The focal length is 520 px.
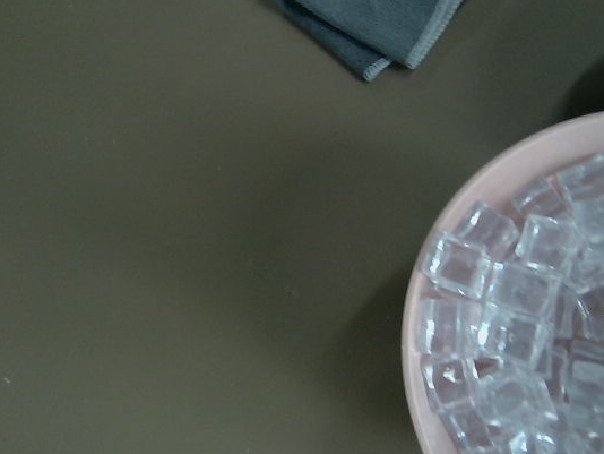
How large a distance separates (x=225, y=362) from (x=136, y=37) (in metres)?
0.260

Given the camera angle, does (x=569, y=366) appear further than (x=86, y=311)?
No

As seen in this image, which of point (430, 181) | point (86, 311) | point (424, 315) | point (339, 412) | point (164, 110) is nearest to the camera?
point (424, 315)

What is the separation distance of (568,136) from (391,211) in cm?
11.2

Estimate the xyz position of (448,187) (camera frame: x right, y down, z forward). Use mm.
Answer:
(92, -25, 326)

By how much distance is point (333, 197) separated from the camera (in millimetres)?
342

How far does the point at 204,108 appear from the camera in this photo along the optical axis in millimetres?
384

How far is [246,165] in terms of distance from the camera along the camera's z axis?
0.363 m

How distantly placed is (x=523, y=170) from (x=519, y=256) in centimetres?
4.3

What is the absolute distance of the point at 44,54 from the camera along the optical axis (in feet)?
1.422

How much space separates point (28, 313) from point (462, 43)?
0.351 m

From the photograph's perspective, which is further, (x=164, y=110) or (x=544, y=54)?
(x=164, y=110)

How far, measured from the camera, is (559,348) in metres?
0.257

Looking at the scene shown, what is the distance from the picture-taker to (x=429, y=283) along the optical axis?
25.3 cm

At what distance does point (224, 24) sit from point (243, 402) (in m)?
0.272

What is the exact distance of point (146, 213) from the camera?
1.221 ft

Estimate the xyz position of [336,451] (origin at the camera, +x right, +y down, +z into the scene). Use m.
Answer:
(0.020, 0.130, 0.301)

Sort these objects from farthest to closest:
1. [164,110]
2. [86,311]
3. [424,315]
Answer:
[164,110]
[86,311]
[424,315]

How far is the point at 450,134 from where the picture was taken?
1.098 feet

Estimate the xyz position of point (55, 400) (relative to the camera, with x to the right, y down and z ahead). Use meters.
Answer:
(-0.163, 0.115, 0.351)

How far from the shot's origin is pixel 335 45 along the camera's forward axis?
14.45 inches

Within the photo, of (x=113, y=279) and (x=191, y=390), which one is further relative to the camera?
(x=113, y=279)

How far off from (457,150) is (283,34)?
0.154 m
